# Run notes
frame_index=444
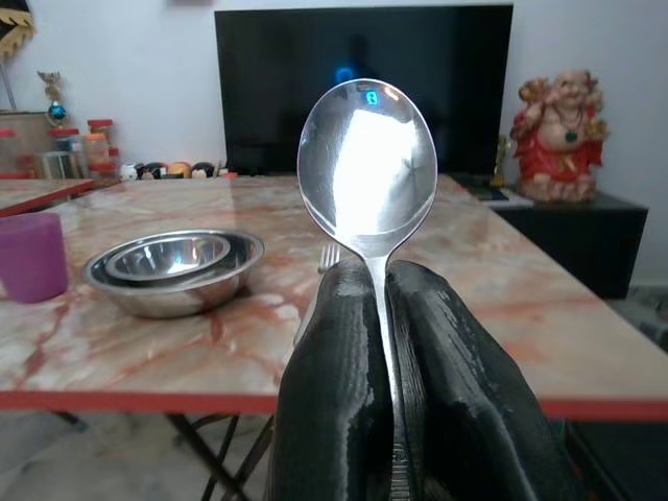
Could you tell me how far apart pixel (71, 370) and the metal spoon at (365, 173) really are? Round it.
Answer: 30 cm.
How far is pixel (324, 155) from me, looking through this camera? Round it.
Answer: 12 cm.
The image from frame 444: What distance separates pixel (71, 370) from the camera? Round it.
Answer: 31 cm.
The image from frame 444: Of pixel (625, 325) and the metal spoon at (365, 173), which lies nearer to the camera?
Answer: The metal spoon at (365, 173).
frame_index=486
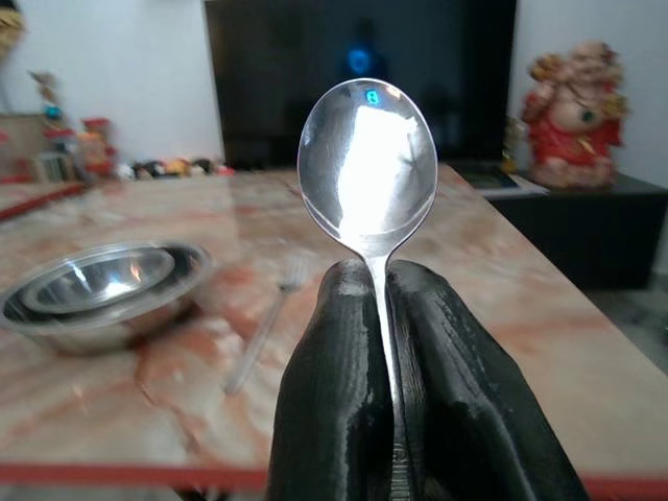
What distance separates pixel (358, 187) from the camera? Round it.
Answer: 12 cm.
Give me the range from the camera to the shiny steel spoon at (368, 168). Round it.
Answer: 12 cm.
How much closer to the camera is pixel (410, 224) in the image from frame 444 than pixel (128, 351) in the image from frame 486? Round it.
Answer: 21 cm.
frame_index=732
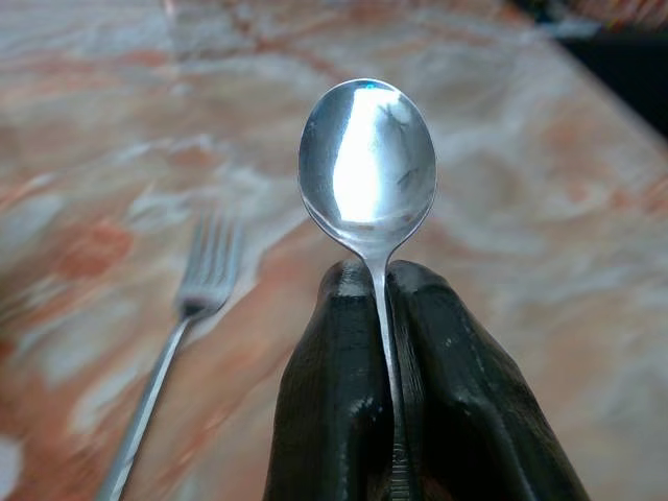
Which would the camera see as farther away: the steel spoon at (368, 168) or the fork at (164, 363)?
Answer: The fork.
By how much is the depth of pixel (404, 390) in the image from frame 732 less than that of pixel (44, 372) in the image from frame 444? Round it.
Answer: 24 cm.
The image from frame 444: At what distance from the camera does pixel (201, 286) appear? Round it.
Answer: 35 cm.
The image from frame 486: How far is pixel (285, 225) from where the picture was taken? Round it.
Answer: 61 cm.
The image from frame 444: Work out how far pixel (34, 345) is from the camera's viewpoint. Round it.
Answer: 35 cm.
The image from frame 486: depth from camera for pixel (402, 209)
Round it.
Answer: 12 cm.
